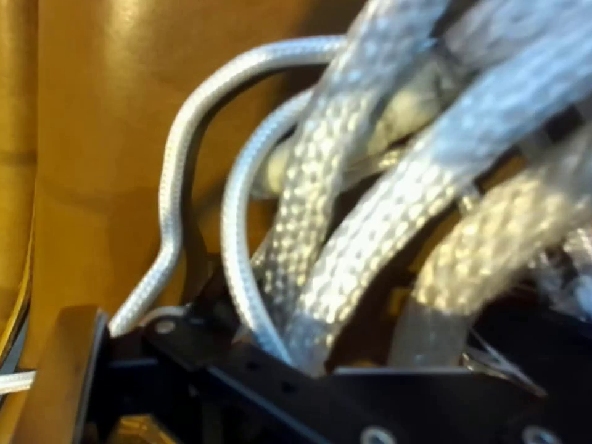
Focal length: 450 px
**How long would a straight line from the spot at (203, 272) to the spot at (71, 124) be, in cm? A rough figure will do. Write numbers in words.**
Seven centimetres

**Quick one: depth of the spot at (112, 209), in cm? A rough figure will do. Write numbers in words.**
Sixteen centimetres

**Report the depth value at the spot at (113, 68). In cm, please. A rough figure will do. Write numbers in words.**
Fourteen centimetres

